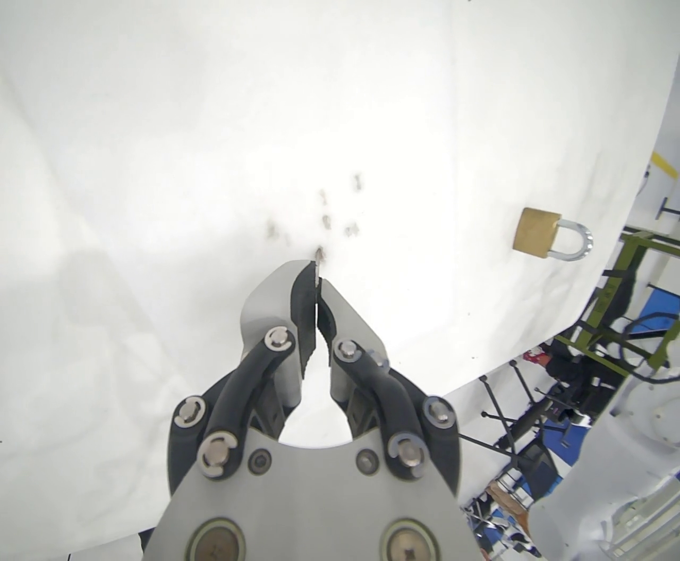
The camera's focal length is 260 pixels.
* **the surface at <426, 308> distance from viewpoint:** 24 centimeters
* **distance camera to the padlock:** 24 centimeters
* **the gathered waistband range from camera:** no gathered waistband visible
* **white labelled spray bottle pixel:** no white labelled spray bottle in view
